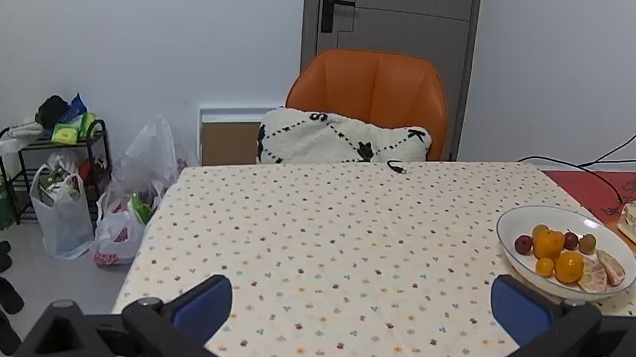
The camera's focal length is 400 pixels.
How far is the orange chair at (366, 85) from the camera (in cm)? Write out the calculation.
True size: about 44.1 cm
Endpoints: (307, 64), (448, 116)
Apparent size = sqrt((448 - 307)^2 + (116 - 64)^2) = 150 px
Depth = focal length * true size / apparent size = 400 * 44.1 / 150 = 117.6 cm
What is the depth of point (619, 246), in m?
0.459
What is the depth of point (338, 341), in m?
0.343
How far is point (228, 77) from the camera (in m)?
1.713
